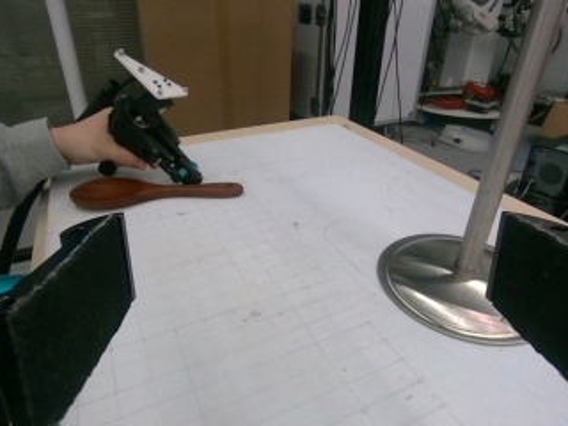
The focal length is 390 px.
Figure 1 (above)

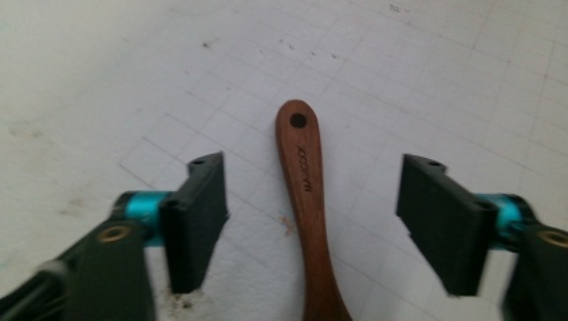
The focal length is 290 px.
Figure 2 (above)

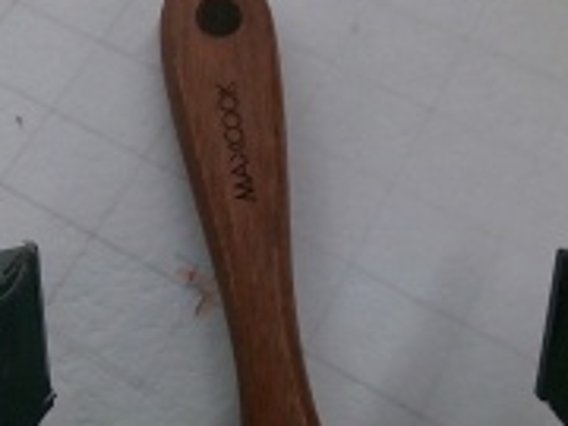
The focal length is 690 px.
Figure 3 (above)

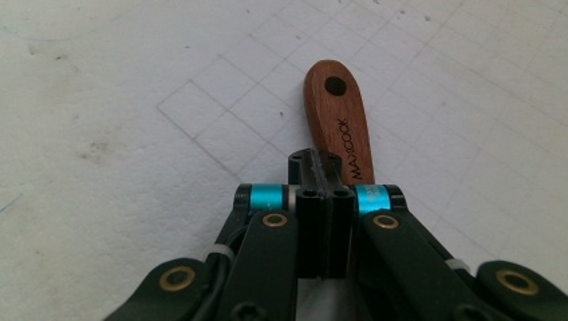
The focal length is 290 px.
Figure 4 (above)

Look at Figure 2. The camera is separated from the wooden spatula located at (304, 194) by 5 in.
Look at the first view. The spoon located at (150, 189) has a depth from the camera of 19 in.
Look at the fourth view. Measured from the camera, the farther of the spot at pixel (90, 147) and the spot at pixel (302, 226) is the spot at pixel (90, 147).
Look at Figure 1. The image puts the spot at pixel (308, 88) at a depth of 100 in.
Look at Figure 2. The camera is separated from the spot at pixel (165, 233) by 3 in.
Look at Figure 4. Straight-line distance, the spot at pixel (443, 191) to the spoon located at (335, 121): 2 in.
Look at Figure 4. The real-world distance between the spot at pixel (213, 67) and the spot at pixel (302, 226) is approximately 4 in.
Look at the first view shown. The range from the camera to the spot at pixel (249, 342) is 11 in.
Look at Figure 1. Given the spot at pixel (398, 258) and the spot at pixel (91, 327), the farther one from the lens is the spot at pixel (398, 258).
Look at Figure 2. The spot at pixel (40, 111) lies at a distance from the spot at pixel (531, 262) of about 9 in.
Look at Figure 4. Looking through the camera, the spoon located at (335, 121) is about 4 in away.
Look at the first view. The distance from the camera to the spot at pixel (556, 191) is 61 in.
